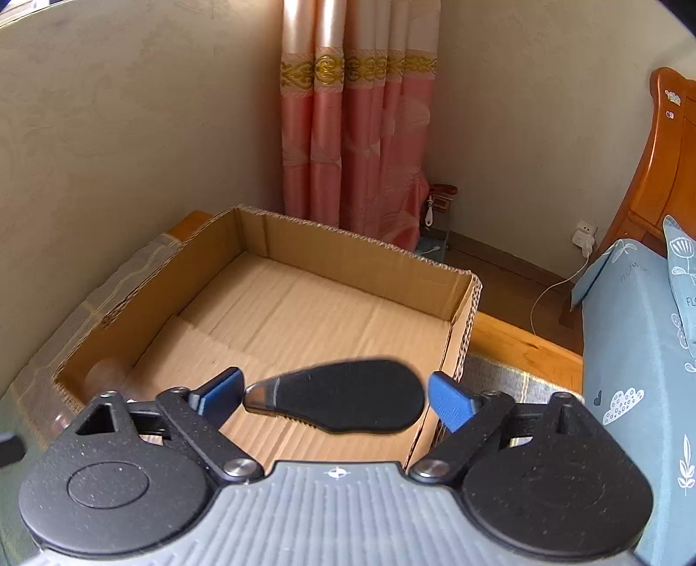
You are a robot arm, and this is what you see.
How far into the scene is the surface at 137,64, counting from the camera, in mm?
Approx. 259 mm.
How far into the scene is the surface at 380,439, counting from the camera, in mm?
Approx. 222 mm.
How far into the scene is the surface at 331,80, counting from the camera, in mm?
Approx. 426 mm.
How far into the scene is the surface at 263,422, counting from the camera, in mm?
Approx. 228 mm.
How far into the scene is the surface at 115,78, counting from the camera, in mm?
Approx. 245 mm.
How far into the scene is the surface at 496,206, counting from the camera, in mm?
Approx. 1086 mm.
